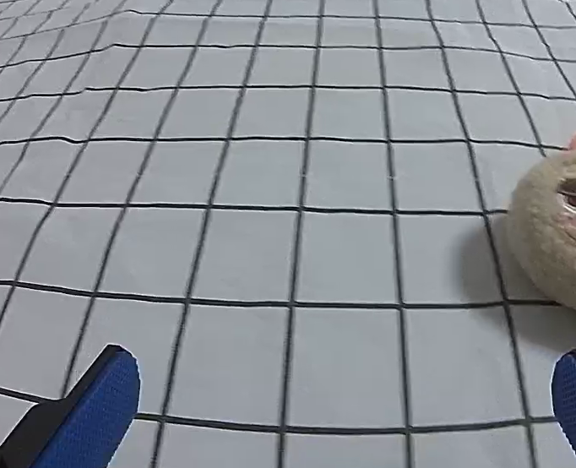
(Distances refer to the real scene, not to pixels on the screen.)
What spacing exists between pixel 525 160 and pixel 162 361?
0.185m

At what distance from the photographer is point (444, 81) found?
0.277m

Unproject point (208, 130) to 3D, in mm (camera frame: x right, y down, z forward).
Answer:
(-41, -52, 258)

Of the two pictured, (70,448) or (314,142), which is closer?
(70,448)

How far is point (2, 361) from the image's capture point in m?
0.175

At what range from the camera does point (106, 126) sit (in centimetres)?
26.7

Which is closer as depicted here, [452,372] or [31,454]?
[31,454]

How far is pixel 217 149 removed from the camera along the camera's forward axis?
24.7 centimetres

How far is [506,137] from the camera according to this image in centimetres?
24.1

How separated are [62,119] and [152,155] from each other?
2.96 inches

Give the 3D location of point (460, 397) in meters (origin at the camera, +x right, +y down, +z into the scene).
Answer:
(0.055, 0.054, 0.157)

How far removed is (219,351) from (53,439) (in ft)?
0.323

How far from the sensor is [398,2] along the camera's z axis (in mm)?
352

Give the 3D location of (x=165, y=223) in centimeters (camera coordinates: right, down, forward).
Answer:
(-5.2, -0.4, 21.7)

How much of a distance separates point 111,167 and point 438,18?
9.59 inches

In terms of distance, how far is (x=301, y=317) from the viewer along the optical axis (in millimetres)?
183

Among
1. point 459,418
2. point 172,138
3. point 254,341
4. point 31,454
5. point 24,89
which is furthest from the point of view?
point 24,89

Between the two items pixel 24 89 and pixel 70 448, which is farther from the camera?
pixel 24 89

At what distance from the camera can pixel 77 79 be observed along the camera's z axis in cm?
30.5

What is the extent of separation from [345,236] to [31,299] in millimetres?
132

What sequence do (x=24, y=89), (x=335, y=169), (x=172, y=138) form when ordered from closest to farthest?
(x=335, y=169) → (x=172, y=138) → (x=24, y=89)

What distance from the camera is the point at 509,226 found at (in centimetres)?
17.7

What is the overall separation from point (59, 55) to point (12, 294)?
207mm
